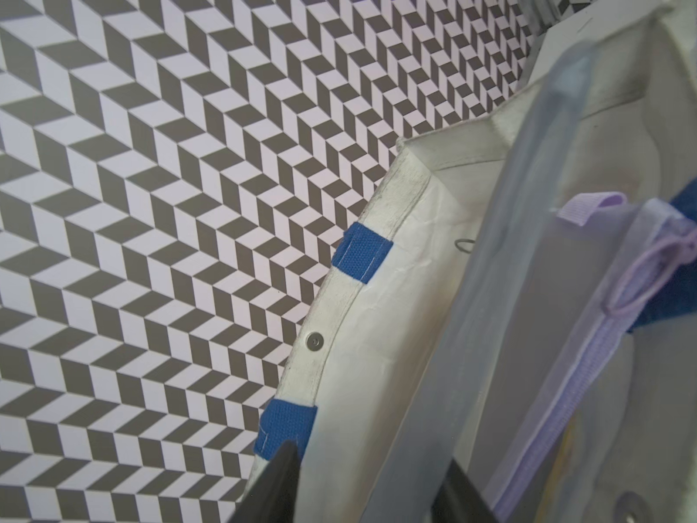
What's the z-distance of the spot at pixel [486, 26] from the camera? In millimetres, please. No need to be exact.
492 millimeters
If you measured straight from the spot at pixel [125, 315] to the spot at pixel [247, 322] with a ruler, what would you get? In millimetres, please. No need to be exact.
119 millimeters
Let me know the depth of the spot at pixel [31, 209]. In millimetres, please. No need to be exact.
237 millimeters
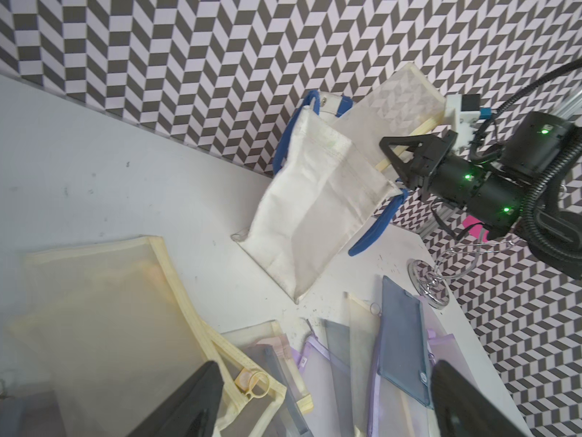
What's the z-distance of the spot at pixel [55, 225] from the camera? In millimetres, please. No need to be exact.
316 millimeters
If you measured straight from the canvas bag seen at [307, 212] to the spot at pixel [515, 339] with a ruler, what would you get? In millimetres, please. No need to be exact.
730 millimeters
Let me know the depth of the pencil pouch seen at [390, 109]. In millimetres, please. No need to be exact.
409 millimeters
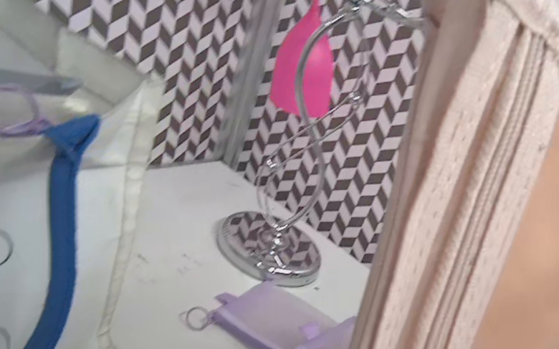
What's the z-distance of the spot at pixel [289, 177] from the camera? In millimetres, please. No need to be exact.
858 millimeters
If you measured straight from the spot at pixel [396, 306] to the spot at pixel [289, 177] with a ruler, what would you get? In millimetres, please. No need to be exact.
772 millimeters
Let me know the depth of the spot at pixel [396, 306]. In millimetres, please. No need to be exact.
87 millimeters
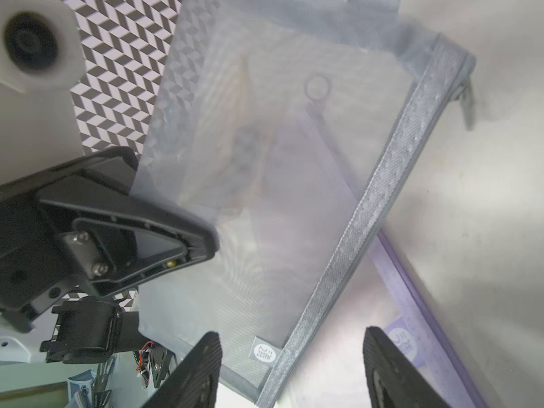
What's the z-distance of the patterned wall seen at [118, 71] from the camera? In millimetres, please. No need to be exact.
524 millimeters
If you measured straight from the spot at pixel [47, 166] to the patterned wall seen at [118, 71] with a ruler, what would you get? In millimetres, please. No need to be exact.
517 millimeters
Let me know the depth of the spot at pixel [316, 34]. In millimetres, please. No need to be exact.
95 millimeters
